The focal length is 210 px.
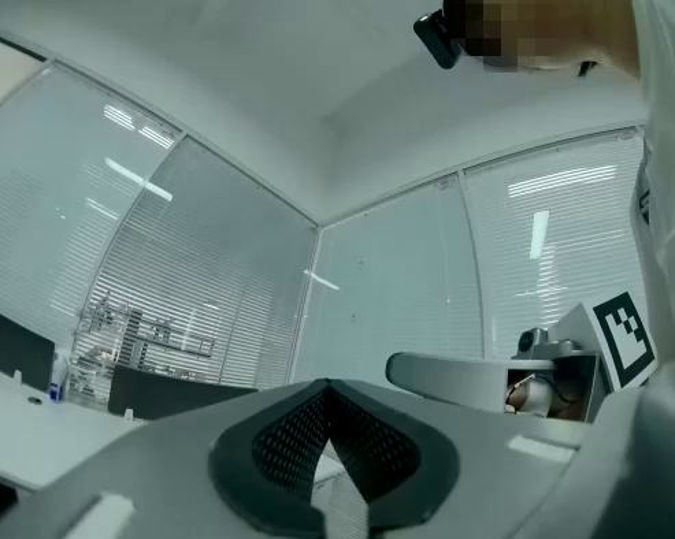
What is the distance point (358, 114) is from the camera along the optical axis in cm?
218.8

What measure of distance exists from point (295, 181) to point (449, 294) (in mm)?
1506

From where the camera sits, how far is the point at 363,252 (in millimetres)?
1379

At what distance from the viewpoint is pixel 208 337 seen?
39.76 inches

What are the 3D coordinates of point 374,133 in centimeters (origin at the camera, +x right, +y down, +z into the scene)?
(39.3, -143.2, 195.0)

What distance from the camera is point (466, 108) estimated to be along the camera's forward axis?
1276 millimetres

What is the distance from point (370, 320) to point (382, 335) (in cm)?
12.0

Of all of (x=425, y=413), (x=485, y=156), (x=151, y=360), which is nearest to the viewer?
(x=425, y=413)

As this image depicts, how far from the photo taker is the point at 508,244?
78.4cm

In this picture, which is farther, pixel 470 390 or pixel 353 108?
pixel 353 108

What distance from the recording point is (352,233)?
1.540 meters

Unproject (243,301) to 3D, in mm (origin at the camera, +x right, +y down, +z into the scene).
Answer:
(-592, 199, 1208)

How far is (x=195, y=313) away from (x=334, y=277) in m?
0.927

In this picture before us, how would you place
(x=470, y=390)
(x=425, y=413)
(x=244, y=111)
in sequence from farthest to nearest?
1. (x=244, y=111)
2. (x=470, y=390)
3. (x=425, y=413)

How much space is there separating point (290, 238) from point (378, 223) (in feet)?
2.237

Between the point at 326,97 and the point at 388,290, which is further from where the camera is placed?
the point at 326,97

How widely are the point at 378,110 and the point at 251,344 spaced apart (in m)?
2.727

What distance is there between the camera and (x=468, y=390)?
0.287 ft

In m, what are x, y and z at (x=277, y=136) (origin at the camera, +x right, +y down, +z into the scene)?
(-0.527, -1.202, 1.635)

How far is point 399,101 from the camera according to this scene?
1940 millimetres

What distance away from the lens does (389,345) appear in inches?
39.11

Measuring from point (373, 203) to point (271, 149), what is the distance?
0.967m

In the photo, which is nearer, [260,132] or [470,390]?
[470,390]
